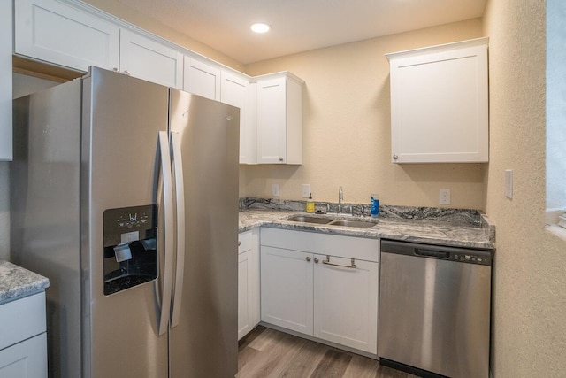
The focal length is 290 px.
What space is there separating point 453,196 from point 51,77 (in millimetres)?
2838

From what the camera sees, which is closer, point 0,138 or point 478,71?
point 0,138

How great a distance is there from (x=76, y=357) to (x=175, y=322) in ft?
1.27

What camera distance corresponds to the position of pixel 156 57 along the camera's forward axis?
6.38 feet

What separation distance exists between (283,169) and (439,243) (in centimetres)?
171

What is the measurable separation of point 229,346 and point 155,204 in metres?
1.01

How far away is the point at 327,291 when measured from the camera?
215 centimetres

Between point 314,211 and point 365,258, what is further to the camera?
point 314,211

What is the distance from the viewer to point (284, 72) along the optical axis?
264cm

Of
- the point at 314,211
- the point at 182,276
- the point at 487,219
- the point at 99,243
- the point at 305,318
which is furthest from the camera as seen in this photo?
the point at 314,211

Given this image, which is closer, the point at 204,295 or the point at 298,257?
the point at 204,295

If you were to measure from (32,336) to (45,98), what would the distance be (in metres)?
0.97

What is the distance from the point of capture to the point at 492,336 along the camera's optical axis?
167cm

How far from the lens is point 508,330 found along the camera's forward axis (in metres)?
1.28

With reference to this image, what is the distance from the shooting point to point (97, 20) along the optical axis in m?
1.60

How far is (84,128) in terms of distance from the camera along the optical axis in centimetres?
109

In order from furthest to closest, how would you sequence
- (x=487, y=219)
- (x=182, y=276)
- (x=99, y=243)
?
(x=487, y=219), (x=182, y=276), (x=99, y=243)

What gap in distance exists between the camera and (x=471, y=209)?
2258mm

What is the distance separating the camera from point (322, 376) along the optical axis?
189cm

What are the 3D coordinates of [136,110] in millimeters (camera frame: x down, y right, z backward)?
(-326, -606, -1211)

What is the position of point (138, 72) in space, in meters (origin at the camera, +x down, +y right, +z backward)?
(-0.73, -0.91, -1.84)

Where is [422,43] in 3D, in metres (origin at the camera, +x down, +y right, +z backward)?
(-1.19, 1.15, -2.41)

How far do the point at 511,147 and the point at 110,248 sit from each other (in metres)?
1.75
